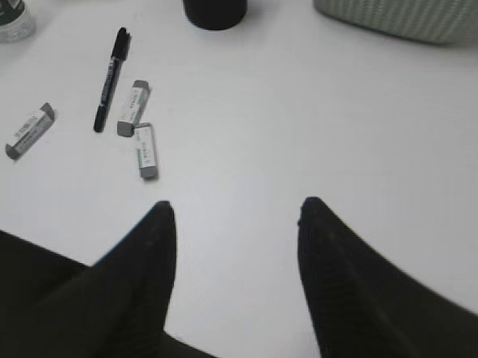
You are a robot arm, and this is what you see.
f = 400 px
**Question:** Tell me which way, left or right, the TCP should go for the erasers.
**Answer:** left

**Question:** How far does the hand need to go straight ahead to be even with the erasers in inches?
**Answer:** 9.3 in

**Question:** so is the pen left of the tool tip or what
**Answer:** yes

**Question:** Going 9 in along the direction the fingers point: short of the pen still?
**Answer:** yes

